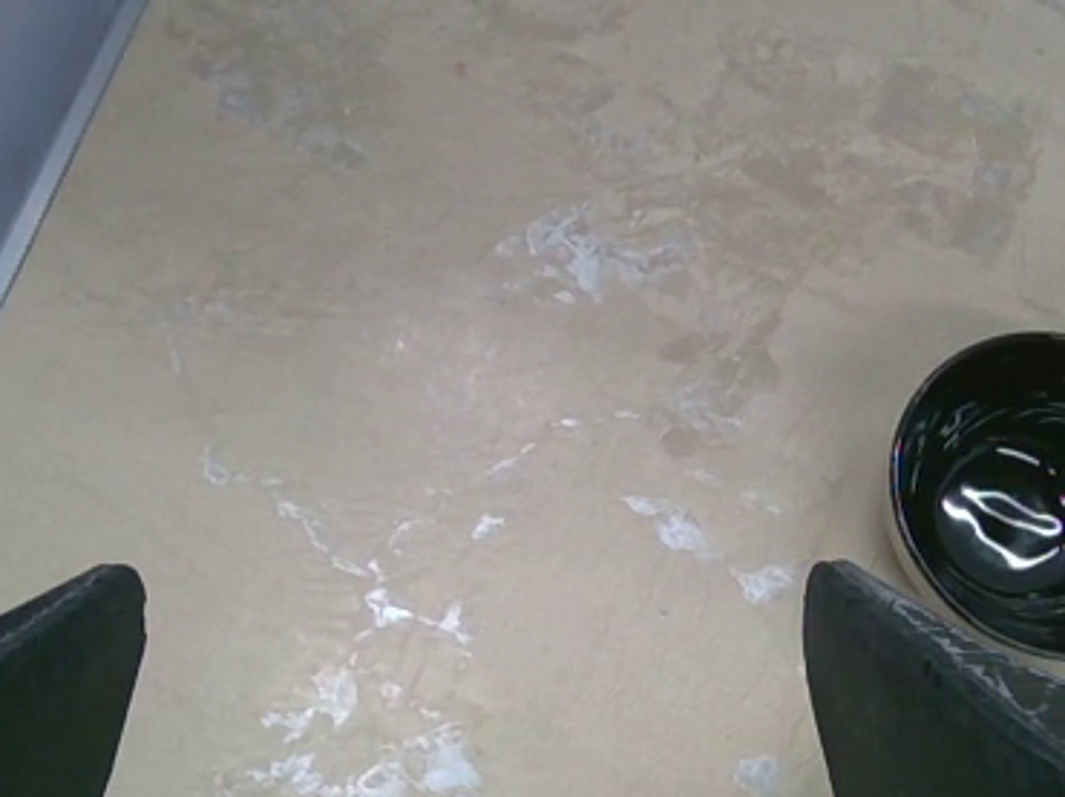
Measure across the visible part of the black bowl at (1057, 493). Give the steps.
Actual span ≈ 10.9 cm
Edge pixels: (1059, 335), (1059, 657)
Span in pixels = 657 - 335 = 322 px
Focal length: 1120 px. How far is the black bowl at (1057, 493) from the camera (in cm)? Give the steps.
Distance = focal length × actual span / span in pixels = 1120 × 10.9 / 322 = 37.9 cm
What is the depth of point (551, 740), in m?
0.400
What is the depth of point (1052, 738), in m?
0.086
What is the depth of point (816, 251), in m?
0.460
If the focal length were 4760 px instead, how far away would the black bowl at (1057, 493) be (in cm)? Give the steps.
Distance = focal length × actual span / span in pixels = 4760 × 10.9 / 322 = 161.1 cm
